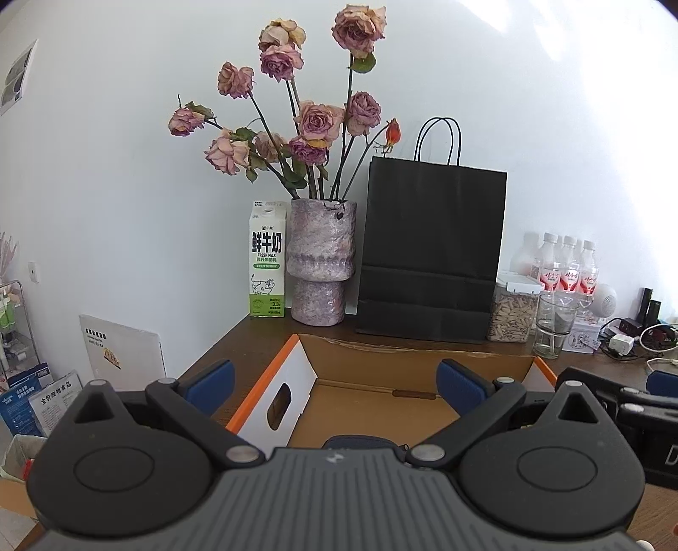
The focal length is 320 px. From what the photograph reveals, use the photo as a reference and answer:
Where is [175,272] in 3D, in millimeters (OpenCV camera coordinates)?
(-425, -30, 762)

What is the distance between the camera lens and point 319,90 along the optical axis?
600 mm

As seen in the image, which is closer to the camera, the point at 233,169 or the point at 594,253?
the point at 233,169

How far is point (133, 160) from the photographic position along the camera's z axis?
704 millimetres

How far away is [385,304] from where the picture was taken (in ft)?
1.897

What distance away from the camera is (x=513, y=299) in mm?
540

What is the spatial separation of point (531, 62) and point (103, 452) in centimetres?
87.6

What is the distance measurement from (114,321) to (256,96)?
809 millimetres

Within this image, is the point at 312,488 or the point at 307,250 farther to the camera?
the point at 307,250

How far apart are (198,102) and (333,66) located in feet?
1.120

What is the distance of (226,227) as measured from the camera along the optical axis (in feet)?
2.329

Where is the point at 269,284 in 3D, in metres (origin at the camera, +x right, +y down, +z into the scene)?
(-0.134, 0.001, 0.623)

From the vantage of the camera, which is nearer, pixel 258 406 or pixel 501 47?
pixel 258 406

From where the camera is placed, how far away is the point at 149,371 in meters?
0.864

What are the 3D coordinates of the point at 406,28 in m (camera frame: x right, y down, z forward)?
(0.158, -0.576, 0.530)

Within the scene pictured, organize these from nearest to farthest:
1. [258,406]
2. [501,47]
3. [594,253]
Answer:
[258,406] < [501,47] < [594,253]

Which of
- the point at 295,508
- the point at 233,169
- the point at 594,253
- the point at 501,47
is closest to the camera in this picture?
the point at 295,508

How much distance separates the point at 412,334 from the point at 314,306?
196mm

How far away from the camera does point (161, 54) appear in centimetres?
61.3

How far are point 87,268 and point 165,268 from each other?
1.260 feet

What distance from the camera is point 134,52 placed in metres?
0.617

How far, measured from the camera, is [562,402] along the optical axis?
0.072 meters

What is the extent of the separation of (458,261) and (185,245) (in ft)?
2.092
